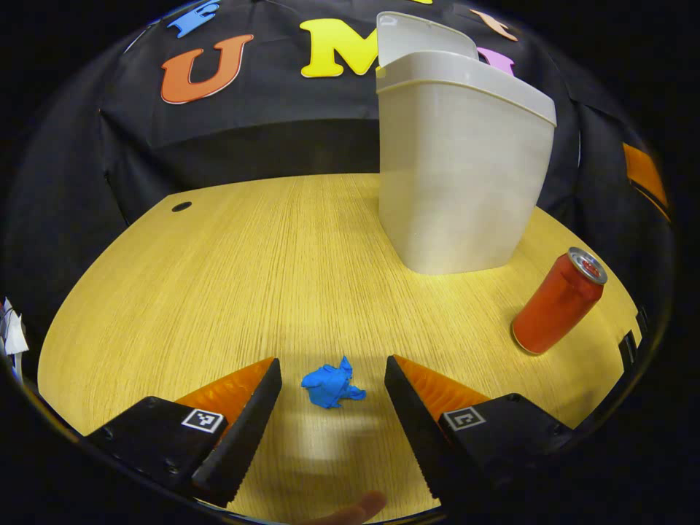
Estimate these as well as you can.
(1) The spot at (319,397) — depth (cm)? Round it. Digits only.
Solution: 13
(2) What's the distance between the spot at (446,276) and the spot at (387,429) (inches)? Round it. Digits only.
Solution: 8
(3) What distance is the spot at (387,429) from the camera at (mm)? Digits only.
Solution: 119
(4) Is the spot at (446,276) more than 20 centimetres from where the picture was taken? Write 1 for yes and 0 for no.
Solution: 1
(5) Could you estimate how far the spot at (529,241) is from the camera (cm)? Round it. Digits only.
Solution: 34
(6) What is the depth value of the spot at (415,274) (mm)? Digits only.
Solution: 256
